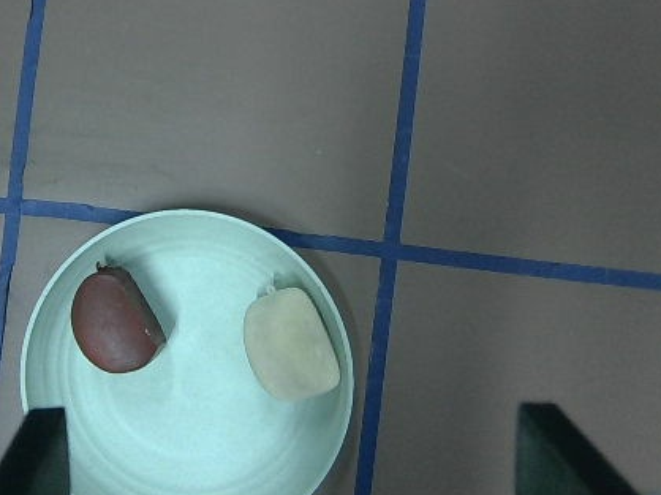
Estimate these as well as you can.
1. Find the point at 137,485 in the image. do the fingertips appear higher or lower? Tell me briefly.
The fingertips are higher in the image.
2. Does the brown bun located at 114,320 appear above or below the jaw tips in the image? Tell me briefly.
In the image, the brown bun located at 114,320 is above the jaw tips.
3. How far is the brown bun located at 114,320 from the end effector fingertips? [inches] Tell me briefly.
11.2 in.
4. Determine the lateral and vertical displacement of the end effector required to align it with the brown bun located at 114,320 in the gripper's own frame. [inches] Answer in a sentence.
Move the gripper 3.2 in to the left and 2.5 in down.
